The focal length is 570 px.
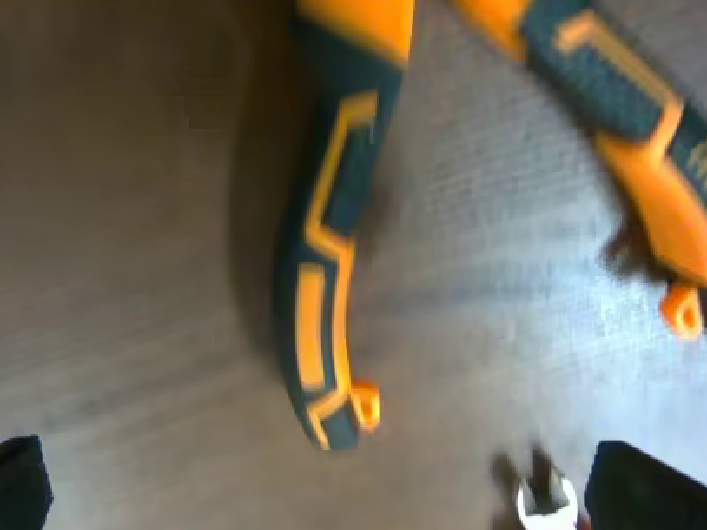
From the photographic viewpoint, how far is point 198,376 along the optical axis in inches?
5.56

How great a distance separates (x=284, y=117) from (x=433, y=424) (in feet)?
0.303

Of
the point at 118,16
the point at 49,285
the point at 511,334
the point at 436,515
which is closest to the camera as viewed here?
the point at 118,16

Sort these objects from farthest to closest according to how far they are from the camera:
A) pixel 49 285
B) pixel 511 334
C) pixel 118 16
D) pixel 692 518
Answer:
pixel 511 334 > pixel 49 285 > pixel 118 16 > pixel 692 518

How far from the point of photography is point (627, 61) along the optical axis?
0.322 ft

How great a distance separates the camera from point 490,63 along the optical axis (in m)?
0.115

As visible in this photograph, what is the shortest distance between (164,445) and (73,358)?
0.035m

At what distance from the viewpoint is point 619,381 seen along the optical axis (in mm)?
156

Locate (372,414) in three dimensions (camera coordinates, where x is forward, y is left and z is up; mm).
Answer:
(133, -4, -35)

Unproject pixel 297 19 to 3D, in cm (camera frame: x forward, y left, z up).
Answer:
(9.3, 0.9, 4.1)

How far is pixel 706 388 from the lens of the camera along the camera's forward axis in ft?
0.527

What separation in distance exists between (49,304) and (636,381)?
15.2 centimetres

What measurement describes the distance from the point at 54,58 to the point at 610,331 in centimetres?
14.2

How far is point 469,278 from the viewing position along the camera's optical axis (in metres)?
0.137

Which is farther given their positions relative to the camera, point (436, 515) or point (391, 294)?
point (436, 515)

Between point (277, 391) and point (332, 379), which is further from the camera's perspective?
point (277, 391)

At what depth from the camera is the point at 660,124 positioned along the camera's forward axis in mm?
103

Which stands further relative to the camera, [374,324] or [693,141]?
[374,324]

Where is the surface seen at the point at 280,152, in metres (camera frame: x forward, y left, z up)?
(0.118, 0.016, 0.024)

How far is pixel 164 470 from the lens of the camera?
0.155 metres

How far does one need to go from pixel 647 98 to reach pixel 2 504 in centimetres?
12.3

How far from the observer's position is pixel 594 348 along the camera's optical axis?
0.493ft

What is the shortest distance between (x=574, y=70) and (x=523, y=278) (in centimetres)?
5.5
